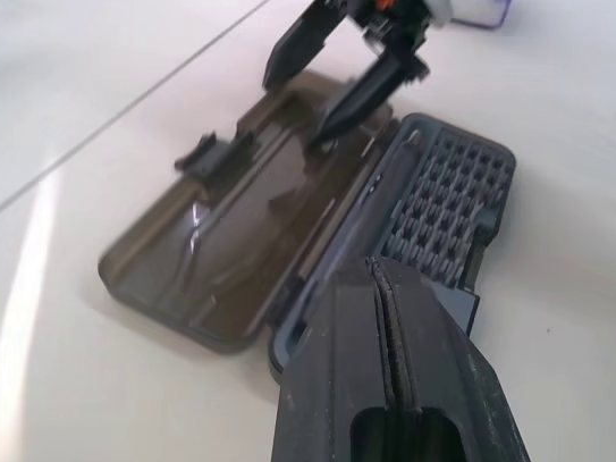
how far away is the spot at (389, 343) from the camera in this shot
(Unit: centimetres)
Around 6.6 cm

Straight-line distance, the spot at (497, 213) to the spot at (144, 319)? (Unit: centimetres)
Around 19.4 cm

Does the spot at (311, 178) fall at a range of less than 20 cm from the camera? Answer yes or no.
No

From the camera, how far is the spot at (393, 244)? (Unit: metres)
Around 0.221 m

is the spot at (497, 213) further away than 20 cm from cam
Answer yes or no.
Yes

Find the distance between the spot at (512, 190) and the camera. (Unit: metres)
Around 0.297 m

